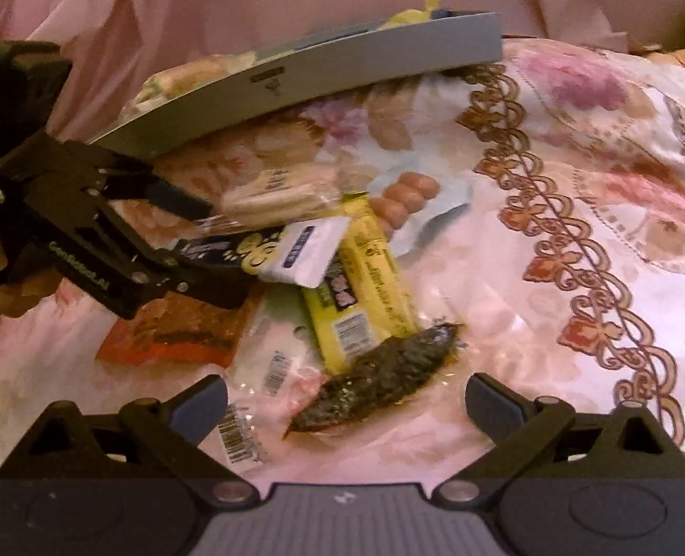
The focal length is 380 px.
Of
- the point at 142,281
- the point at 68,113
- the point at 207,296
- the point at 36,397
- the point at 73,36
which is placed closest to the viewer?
the point at 142,281

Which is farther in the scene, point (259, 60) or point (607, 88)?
point (259, 60)

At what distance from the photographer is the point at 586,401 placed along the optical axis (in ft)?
0.394

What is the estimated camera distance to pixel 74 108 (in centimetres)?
39.9

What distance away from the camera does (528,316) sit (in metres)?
0.164

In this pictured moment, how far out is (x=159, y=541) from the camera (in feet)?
0.131

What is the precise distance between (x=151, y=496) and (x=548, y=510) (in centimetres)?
6.3

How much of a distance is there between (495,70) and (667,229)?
16.4cm

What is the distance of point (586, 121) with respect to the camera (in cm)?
22.5

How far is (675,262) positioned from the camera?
0.505 feet

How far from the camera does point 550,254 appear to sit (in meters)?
0.186

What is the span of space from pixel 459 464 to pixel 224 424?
110mm

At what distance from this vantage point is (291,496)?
0.054m

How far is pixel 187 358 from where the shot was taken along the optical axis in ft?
0.662

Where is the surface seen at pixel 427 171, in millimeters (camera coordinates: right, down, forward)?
(60, -76, 263)

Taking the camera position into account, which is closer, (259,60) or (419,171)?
(419,171)

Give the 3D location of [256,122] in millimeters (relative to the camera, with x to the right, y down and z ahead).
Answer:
(-65, -119, 271)

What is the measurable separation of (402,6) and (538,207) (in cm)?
39.4

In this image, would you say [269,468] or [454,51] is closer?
[269,468]

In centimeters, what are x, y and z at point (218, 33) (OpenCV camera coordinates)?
(-17.9, -35.4, 45.5)

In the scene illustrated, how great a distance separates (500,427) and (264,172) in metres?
0.215

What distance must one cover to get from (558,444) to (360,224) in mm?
152

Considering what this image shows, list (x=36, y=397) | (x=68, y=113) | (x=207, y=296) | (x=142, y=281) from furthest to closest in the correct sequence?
1. (x=68, y=113)
2. (x=36, y=397)
3. (x=207, y=296)
4. (x=142, y=281)
